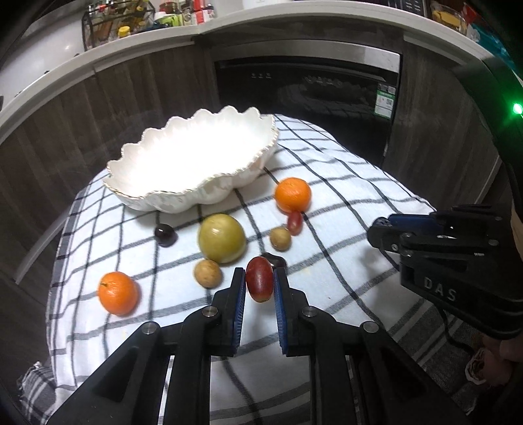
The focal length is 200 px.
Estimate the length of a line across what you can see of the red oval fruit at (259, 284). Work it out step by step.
Physical size ≈ 3.0 cm
Edge pixels: (257, 256), (261, 302)
Size in pixels = sqrt((261 - 257)^2 + (302 - 256)^2) = 46 px
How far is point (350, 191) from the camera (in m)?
0.255
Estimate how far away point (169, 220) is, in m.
0.251
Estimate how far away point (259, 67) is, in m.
0.470
